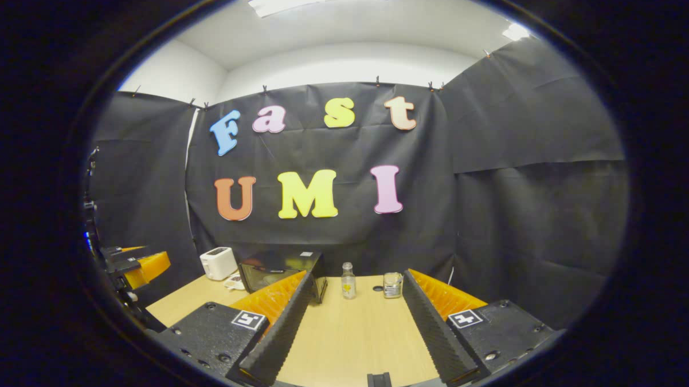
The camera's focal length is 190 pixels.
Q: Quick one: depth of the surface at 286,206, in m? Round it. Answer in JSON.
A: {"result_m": 1.03}
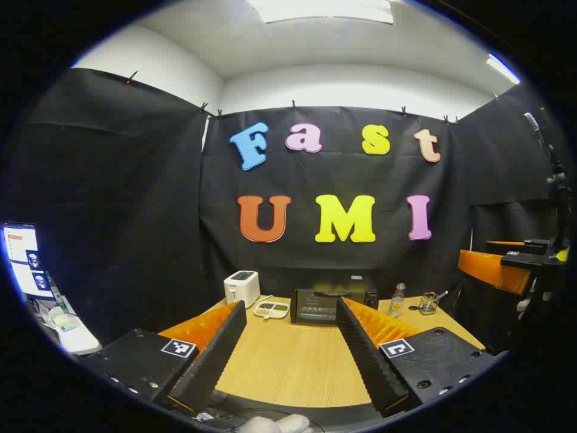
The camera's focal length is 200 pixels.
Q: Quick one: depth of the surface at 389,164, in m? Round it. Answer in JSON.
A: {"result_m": 1.00}
